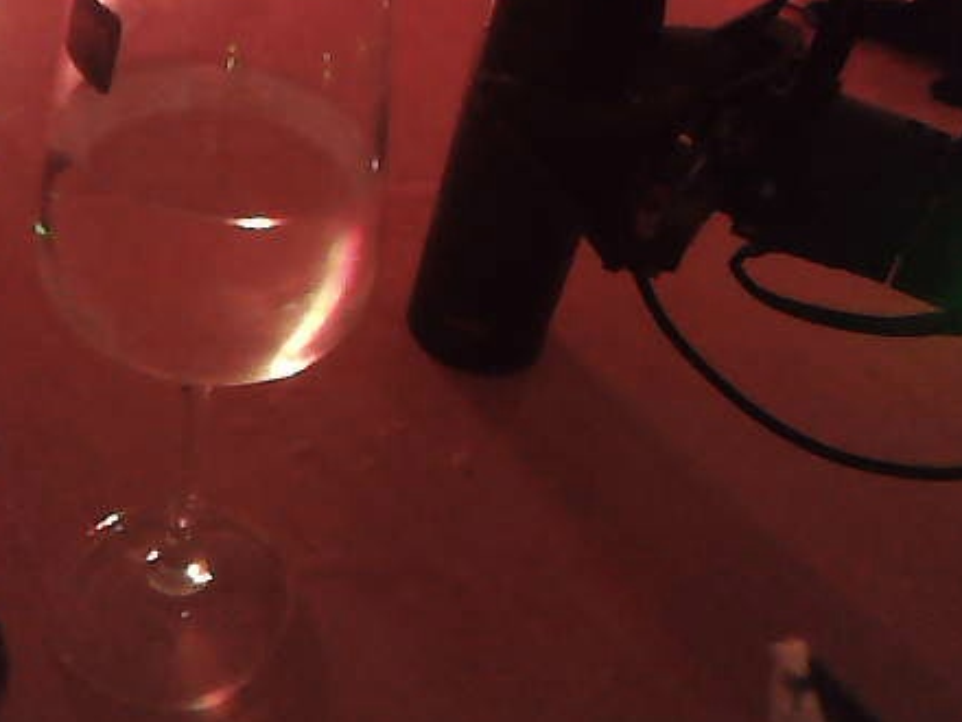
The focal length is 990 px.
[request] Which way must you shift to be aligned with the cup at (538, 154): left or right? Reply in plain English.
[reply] right
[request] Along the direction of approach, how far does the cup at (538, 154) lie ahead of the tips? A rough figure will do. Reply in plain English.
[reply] 282 mm forward.
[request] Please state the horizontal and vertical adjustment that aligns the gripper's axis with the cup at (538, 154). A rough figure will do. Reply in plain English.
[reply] Move the gripper 29 mm right and 66 mm down.
